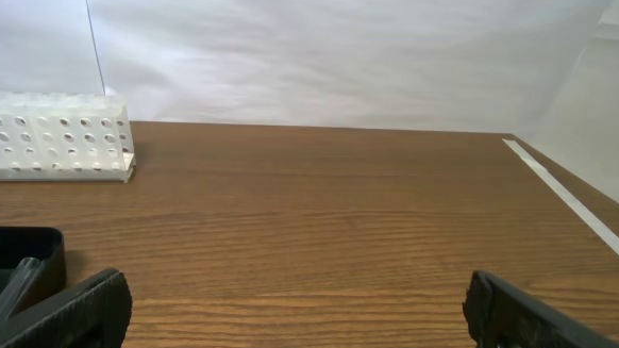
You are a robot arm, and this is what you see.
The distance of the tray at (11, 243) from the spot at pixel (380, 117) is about 570 millimetres.
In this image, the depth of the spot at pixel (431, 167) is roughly 561 millimetres.
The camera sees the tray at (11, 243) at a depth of 288 millimetres.
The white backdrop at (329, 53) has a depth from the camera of 590 millimetres.
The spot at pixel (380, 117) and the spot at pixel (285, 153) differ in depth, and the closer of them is the spot at pixel (285, 153).
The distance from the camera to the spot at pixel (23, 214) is 360 millimetres.
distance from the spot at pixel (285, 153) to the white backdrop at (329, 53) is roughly 189 millimetres
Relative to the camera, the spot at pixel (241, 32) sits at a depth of 550 millimetres.
